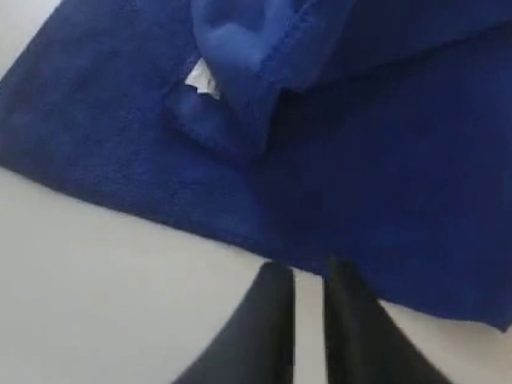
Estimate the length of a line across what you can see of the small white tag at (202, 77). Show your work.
True size ≈ 1.9 cm
Edges: (191, 69), (219, 89)
Size in the image = sqrt((219 - 191)^2 + (89 - 69)^2) = 34 px
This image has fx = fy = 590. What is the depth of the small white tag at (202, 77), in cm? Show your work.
Distance = focal length * true size / size in the image = 590 * 1.9 / 34 = 33.0 cm
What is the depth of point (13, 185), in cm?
28.9
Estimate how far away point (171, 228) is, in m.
0.291
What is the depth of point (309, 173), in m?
0.307
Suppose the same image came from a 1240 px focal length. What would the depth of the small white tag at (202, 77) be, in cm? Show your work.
Distance = focal length * true size / size in the image = 1240 * 1.9 / 34 = 69.3 cm
